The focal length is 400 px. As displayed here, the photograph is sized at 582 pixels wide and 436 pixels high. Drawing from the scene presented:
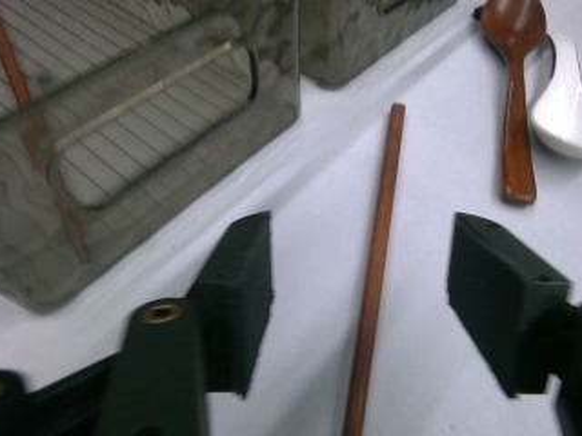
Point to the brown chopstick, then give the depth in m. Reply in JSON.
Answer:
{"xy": [377, 264], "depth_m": 0.160}

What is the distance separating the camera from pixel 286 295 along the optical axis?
15.8 centimetres

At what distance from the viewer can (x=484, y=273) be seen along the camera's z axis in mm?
79

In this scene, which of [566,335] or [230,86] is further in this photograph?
[230,86]

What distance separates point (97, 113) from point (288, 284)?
90 millimetres

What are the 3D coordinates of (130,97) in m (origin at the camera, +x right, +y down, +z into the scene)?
(-0.049, -0.037, 0.126)

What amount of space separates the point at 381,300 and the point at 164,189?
0.319 feet

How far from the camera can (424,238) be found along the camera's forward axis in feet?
0.557

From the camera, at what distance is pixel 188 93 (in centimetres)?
22.5

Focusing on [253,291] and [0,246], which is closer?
[253,291]

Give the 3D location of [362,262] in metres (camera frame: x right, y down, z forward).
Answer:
(0.031, 0.019, 0.165)

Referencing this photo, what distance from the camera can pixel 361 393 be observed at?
0.439ft

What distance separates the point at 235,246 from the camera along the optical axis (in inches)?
3.39

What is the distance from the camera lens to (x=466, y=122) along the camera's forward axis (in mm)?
209

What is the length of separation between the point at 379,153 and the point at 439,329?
9.3 cm

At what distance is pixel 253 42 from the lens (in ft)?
0.505

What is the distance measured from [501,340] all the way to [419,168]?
0.429 feet

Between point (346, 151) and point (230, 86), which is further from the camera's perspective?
point (346, 151)
